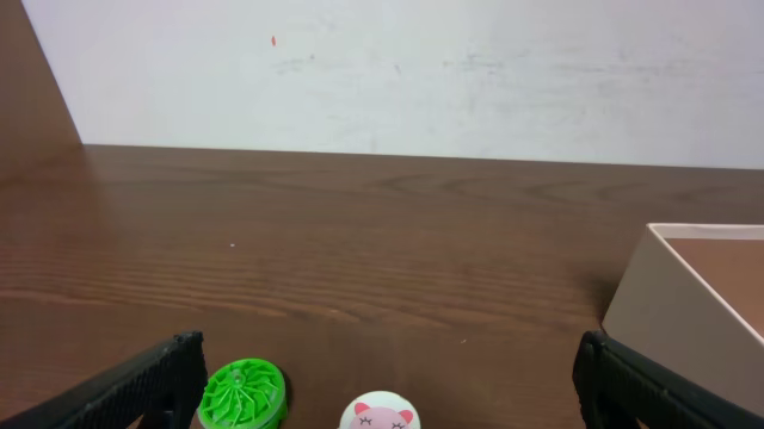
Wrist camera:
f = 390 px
Before approaching the green round toy, how far must I move horizontally and vertically to be lined up?
=> 8.4 centimetres left and 12.7 centimetres down
How far in front of the tool tip does the green round toy sit along the tool axis, ignoring sideways offset?
=> ~9.2 centimetres
